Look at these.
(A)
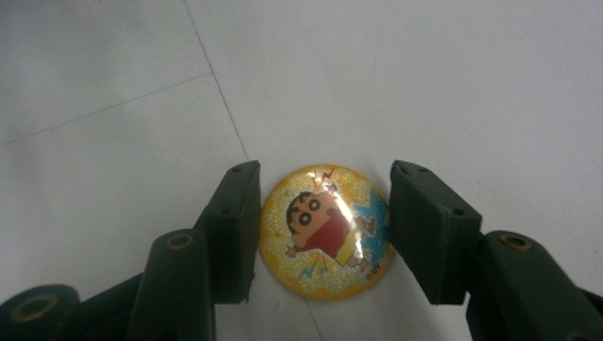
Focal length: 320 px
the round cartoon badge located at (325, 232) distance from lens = 8.6 centimeters
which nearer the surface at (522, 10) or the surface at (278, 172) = the surface at (278, 172)
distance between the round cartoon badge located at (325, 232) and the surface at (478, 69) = 9.9 centimeters
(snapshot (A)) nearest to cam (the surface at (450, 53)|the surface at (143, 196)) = the surface at (143, 196)
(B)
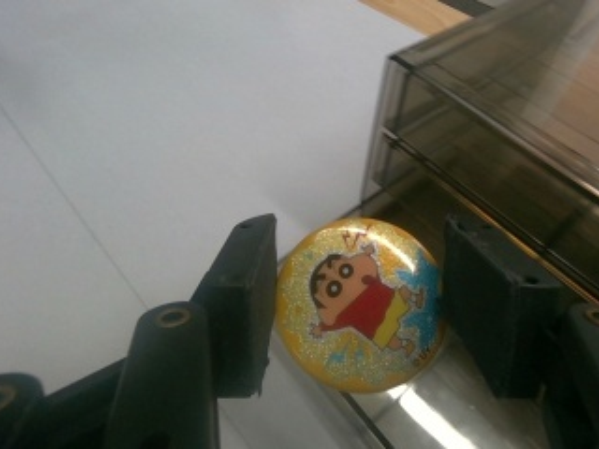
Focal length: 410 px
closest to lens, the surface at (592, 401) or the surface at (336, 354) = the surface at (592, 401)
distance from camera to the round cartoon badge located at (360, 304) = 8.4 centimeters
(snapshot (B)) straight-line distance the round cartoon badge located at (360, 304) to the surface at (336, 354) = 1.1 centimeters
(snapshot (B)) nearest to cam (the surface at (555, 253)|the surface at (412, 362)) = the surface at (412, 362)
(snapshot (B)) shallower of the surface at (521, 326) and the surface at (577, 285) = the surface at (521, 326)
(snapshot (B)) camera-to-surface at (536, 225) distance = 13.0 centimeters
